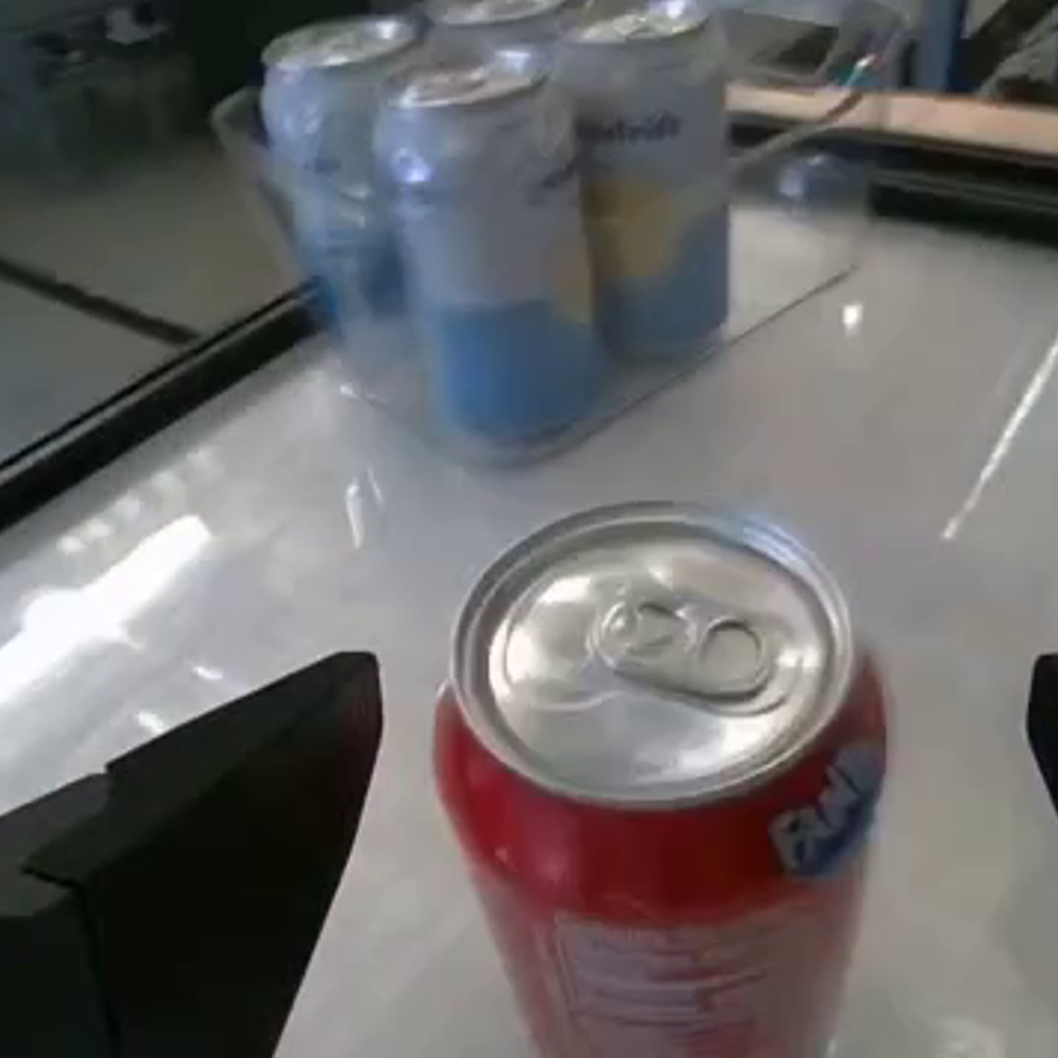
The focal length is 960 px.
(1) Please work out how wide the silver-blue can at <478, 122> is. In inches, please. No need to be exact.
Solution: 2 in.
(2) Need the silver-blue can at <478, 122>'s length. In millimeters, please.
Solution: 125 mm.
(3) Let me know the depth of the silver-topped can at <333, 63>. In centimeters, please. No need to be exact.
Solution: 32 cm.
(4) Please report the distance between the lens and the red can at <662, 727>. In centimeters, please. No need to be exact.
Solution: 11 cm.
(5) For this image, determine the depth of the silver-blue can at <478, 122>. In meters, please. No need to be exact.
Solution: 0.29 m.
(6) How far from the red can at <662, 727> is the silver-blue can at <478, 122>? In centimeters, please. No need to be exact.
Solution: 24 cm.
